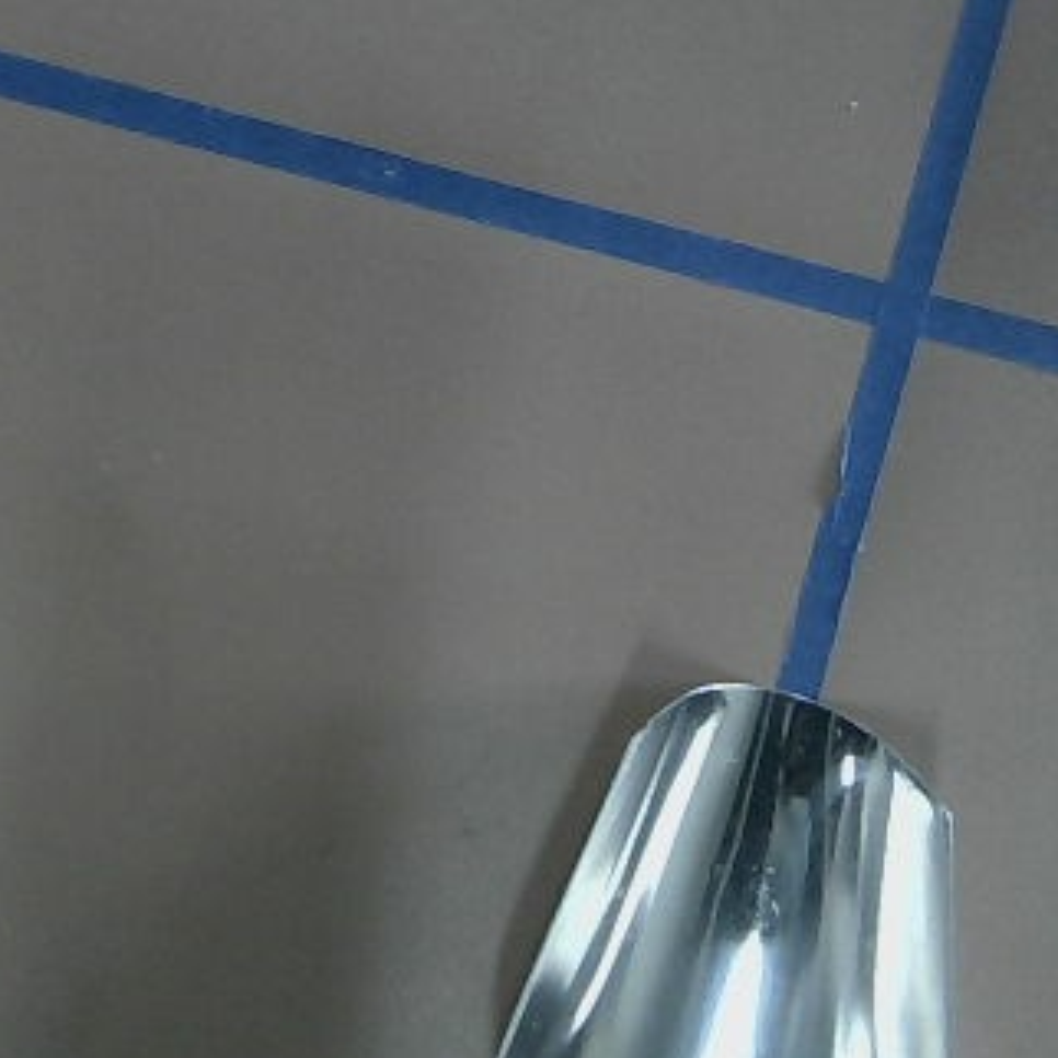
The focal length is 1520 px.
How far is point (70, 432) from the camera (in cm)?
34.4
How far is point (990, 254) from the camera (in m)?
0.339
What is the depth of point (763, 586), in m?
0.340
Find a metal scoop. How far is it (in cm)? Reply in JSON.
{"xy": [727, 1049], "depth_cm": 31.9}
